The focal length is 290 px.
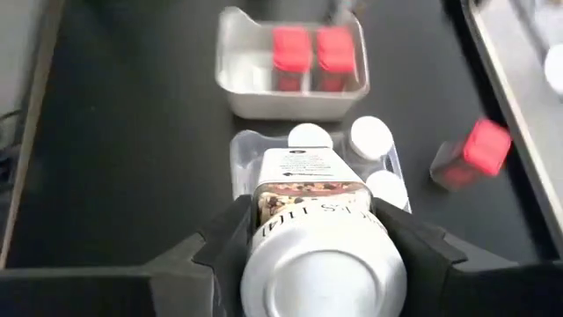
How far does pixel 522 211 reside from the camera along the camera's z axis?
0.415 metres

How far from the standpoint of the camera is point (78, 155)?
1.322 ft

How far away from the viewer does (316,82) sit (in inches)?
16.19

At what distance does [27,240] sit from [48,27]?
355 millimetres

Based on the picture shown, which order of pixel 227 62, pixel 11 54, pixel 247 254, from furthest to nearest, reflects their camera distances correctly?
pixel 11 54
pixel 227 62
pixel 247 254

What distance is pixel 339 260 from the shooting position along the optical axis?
0.074m

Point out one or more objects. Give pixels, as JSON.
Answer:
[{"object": "white-lidded round glass jar", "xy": [307, 219]}]

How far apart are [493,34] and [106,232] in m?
0.733

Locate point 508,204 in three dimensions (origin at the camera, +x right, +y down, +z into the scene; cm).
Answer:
(33.3, 6.6, 41.8)

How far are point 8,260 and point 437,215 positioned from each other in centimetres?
56.7

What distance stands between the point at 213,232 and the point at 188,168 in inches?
13.93

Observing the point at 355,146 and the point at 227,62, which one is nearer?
the point at 355,146

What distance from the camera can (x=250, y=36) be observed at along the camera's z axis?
1.455 ft

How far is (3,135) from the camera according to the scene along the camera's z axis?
0.388 m

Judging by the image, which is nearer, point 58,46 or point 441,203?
point 441,203

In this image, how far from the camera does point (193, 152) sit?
1.365ft

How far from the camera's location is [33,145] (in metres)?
0.404

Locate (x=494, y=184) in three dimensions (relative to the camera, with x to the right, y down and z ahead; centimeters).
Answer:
(31.9, 3.7, 42.8)
